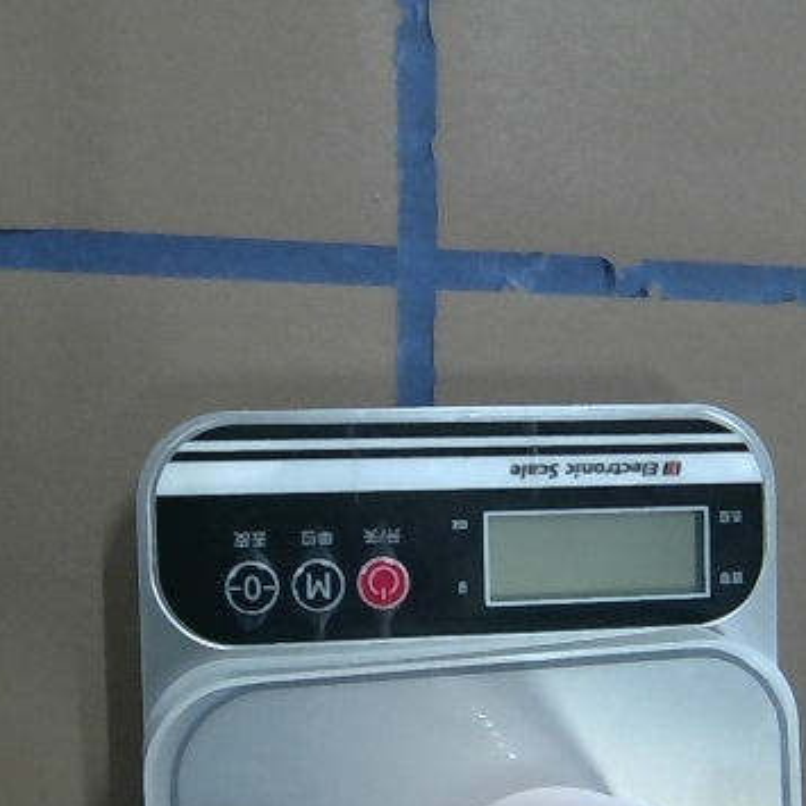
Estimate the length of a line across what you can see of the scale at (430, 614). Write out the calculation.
Real size ≈ 14.4 cm
Edge pixels: (146, 745), (795, 726)
Size in pixels = √((795 - 146)² + (745 - 726)²) = 649 px
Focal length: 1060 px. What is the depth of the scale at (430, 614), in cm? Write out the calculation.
Distance from the camera = focal length · real size / size in pixels = 1060 · 14.4 / 649 = 23.5 cm
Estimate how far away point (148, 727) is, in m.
0.228
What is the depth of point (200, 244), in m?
0.247
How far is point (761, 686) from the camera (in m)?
0.239
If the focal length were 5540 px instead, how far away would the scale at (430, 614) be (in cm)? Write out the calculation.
Distance from the camera = focal length · real size / size in pixels = 5540 · 14.4 / 649 = 122.9 cm
